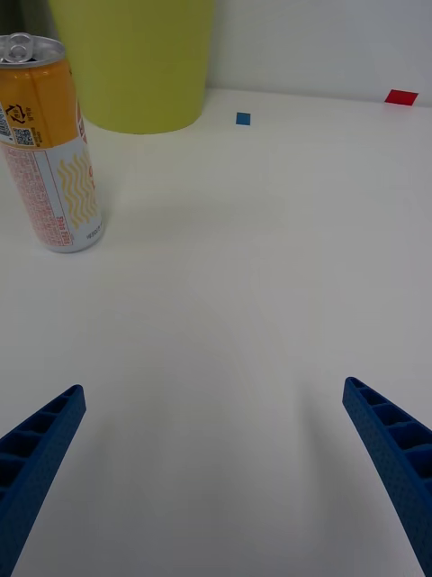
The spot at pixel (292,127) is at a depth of 462 mm.
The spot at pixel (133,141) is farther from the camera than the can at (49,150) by 198 mm.
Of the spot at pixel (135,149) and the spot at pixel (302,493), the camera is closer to the spot at pixel (302,493).
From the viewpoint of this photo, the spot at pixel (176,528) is 162 mm away.
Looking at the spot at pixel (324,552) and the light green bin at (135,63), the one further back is the light green bin at (135,63).
